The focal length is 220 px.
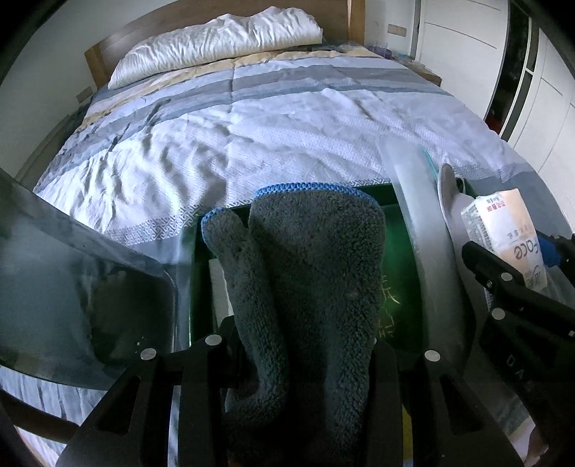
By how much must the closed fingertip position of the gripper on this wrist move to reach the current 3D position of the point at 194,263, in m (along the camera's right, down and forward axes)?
(-0.077, -0.020, 0.040)

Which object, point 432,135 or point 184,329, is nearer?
point 184,329

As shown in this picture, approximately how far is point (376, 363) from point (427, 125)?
16.44 inches

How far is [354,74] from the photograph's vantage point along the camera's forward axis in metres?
0.473

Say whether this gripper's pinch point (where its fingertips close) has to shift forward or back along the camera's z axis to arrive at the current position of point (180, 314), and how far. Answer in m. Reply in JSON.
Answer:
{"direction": "forward", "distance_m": 0.040}

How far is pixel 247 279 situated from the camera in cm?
8.1

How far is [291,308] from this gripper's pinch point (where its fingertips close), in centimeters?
4.9

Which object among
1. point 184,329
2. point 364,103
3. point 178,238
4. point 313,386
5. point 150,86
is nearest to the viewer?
point 313,386

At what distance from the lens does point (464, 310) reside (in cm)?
12.9

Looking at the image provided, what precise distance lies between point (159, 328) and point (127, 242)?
127mm

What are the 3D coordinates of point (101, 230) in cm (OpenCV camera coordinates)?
(-26.1, -2.1, 22.6)

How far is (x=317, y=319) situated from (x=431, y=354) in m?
0.049

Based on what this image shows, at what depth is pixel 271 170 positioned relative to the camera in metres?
0.256

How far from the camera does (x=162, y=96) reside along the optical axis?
1.810 ft

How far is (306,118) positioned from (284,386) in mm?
361

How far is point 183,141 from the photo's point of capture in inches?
12.78

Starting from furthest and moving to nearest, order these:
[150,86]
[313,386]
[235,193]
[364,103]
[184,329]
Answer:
[150,86] > [364,103] > [235,193] > [184,329] > [313,386]

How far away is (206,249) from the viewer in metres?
0.191

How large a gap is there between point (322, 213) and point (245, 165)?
211mm

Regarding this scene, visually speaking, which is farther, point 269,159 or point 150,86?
point 150,86

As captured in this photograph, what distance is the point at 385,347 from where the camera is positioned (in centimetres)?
7.4

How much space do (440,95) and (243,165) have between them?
58.9cm

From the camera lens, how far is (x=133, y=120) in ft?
1.512

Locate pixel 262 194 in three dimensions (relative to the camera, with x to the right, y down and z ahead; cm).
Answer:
(-1.3, -2.5, 10.7)

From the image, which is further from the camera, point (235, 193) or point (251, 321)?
point (235, 193)

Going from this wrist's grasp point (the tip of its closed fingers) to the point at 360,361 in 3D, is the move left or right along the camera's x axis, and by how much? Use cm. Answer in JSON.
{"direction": "right", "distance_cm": 2.4}

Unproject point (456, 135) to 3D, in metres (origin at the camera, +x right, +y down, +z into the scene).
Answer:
(0.309, -0.205, 0.288)
